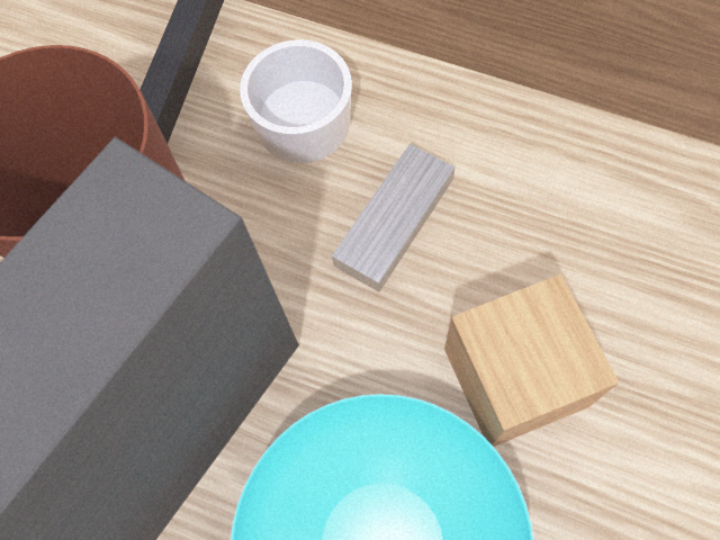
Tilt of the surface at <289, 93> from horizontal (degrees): 0
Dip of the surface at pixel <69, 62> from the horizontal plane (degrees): 89
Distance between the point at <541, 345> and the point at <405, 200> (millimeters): 109
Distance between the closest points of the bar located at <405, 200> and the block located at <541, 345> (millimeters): 43
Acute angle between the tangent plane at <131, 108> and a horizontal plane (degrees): 89
